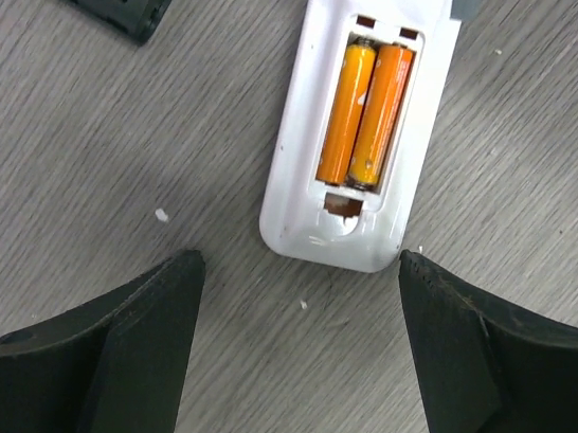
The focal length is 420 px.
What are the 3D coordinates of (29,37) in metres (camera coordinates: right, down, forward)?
(-0.086, -0.059, 0.140)

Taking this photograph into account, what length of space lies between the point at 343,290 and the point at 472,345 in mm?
78

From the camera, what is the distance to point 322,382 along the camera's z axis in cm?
16.6

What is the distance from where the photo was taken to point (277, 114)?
14.6cm

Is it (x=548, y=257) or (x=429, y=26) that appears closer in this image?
(x=429, y=26)

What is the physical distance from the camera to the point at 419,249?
15.6 centimetres

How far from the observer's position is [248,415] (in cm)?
16.8

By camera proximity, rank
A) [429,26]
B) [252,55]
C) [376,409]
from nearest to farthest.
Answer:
[429,26] < [252,55] < [376,409]

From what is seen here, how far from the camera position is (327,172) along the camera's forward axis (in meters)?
0.132

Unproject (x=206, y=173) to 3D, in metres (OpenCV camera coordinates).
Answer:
(-0.029, -0.015, 0.149)

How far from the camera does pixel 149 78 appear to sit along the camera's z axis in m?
0.143

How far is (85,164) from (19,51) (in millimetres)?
42

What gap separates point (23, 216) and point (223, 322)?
0.081 m

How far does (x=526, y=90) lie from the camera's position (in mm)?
146

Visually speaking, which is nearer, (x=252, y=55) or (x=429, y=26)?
(x=429, y=26)

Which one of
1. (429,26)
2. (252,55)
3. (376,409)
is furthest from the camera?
(376,409)

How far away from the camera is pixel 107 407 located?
0.260 feet

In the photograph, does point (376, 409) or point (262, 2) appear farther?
point (376, 409)

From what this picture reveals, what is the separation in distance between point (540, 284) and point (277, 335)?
106 millimetres

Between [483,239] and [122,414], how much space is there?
0.133 metres

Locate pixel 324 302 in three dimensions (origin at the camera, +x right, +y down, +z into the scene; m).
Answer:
(0.014, 0.033, 0.160)

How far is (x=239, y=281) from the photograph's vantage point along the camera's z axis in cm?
15.7

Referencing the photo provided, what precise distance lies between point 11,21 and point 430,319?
6.34 inches
